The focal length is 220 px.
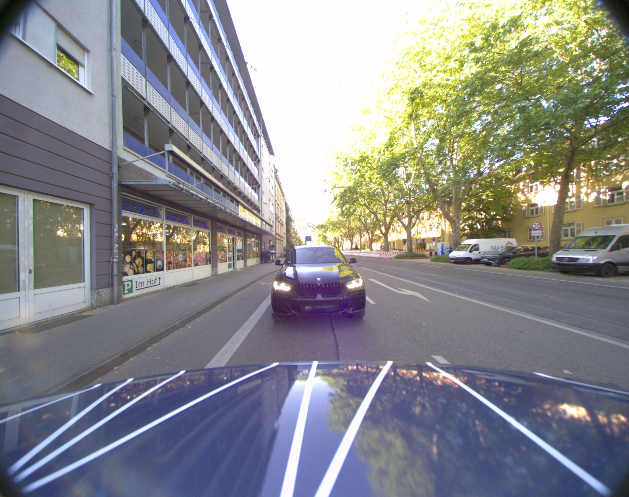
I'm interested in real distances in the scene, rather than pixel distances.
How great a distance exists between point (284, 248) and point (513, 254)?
4019cm

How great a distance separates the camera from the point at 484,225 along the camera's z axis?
31082mm

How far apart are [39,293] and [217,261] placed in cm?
831

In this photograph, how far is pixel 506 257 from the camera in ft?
56.2

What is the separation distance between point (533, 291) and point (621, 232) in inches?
327

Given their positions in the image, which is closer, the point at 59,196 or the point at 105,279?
the point at 59,196

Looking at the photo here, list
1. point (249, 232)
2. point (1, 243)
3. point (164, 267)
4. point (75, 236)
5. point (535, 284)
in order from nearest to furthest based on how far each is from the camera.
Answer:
point (1, 243), point (75, 236), point (164, 267), point (535, 284), point (249, 232)

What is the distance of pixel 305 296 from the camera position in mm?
4011

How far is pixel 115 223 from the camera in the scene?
5772mm

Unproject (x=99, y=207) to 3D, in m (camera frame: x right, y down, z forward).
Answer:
(-5.22, -1.05, 5.34)

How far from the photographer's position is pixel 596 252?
1099 cm

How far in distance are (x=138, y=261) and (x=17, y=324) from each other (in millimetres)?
2960

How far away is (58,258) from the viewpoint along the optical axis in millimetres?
4607

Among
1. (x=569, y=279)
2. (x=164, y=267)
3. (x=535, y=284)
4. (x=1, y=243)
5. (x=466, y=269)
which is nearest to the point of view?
(x=1, y=243)

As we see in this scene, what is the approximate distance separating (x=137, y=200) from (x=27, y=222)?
274 cm

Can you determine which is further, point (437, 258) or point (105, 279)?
point (437, 258)

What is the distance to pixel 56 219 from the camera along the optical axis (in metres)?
4.57

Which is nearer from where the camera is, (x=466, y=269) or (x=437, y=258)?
(x=466, y=269)

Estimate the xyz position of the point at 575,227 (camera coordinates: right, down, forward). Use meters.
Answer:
(26.91, -2.38, 22.91)

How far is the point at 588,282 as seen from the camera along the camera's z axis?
33.8 feet

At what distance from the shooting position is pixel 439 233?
45.7 m

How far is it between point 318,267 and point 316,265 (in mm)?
986

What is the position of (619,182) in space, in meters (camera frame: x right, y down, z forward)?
(27.04, -6.07, 19.63)
